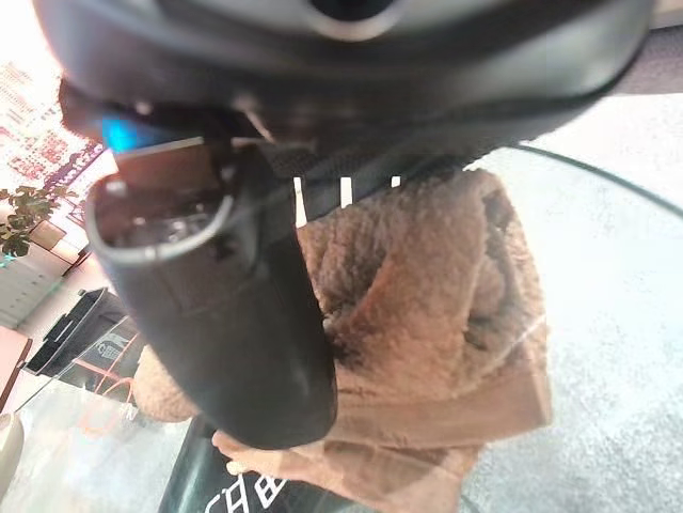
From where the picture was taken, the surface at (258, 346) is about 0.068 m away.
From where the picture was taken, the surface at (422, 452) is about 0.097 m away.
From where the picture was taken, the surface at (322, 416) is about 0.080 m away.
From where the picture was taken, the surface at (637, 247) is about 0.462 m away.
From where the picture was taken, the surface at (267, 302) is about 0.064 m away.
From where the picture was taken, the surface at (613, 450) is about 0.334 m away.
